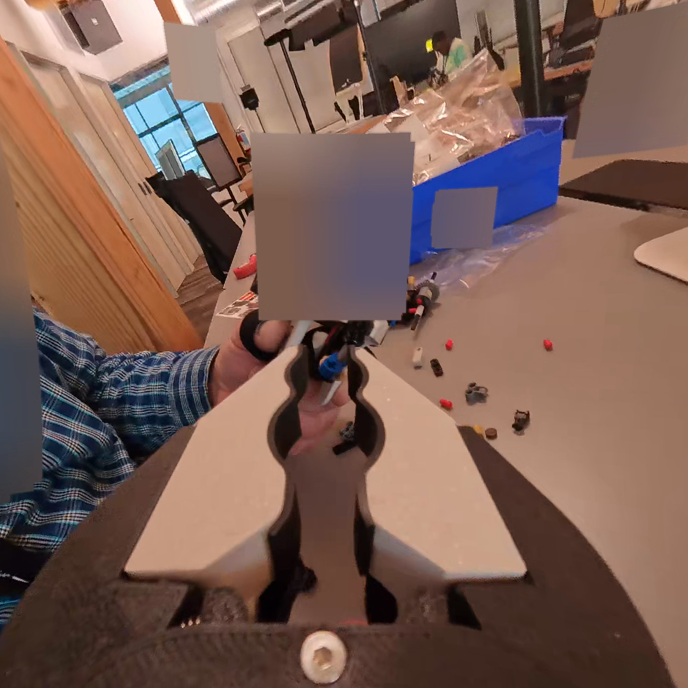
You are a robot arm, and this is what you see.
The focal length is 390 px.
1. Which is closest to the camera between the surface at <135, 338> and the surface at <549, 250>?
The surface at <549, 250>.
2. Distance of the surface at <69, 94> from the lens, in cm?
About 433 cm.
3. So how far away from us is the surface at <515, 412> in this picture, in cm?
About 27 cm.
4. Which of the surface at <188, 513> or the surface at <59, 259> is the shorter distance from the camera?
The surface at <188, 513>.
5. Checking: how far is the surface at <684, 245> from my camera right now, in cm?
About 38 cm.
